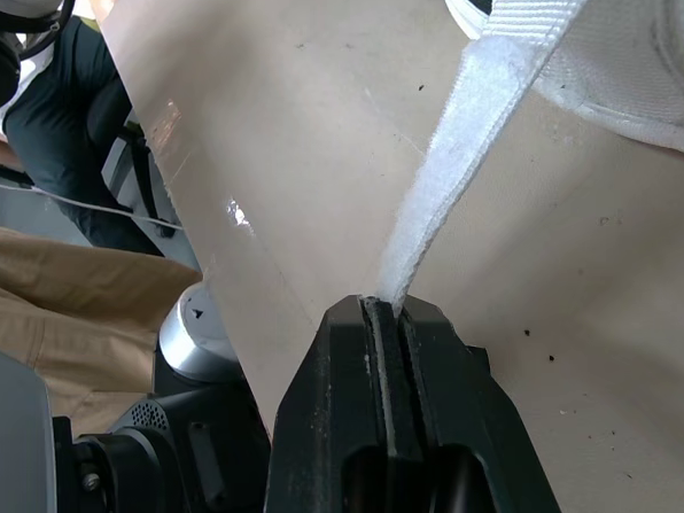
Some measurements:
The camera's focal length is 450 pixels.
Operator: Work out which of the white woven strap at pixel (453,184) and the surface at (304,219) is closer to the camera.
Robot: Closer: the white woven strap at pixel (453,184)
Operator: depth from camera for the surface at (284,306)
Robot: About 0.151 m.
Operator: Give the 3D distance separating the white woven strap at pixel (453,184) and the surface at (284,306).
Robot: Looks like 0.079 m.
